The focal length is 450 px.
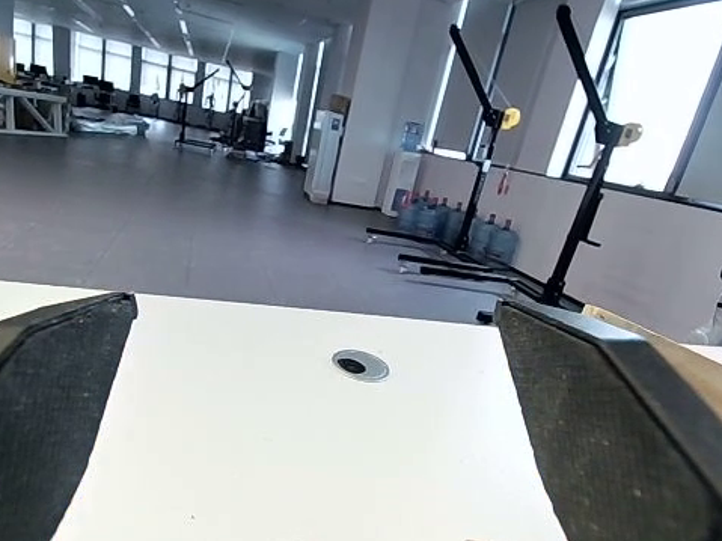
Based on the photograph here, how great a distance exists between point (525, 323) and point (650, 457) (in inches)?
1.27

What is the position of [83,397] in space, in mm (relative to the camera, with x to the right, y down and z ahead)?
(-49, 22, 77)

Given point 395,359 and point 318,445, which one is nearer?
point 318,445

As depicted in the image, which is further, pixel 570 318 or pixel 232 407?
pixel 232 407

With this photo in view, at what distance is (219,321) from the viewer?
431 millimetres

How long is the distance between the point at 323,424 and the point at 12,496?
0.928 feet

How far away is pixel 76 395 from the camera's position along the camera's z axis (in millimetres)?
74

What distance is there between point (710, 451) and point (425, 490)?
26.7 cm

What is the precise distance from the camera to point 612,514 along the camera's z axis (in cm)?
6.4

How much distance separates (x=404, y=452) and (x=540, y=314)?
26.7 centimetres

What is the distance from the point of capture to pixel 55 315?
66mm

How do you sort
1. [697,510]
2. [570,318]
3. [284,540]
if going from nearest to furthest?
1. [697,510]
2. [570,318]
3. [284,540]

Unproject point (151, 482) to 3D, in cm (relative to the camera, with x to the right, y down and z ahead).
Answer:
(-11.2, 11.4, 23.7)

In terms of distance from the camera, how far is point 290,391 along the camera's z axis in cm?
35.9

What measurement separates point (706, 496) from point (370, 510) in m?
0.245

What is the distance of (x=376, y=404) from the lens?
37.0 cm

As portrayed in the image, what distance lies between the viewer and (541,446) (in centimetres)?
8.0

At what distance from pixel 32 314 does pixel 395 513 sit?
253 millimetres

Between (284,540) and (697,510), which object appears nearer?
(697,510)

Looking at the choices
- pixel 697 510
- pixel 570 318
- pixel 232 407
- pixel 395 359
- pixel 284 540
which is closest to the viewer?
pixel 697 510

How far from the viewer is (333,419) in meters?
0.339

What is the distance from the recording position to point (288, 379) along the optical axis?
372mm

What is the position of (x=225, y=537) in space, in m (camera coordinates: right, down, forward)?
(-0.066, 0.129, 0.218)
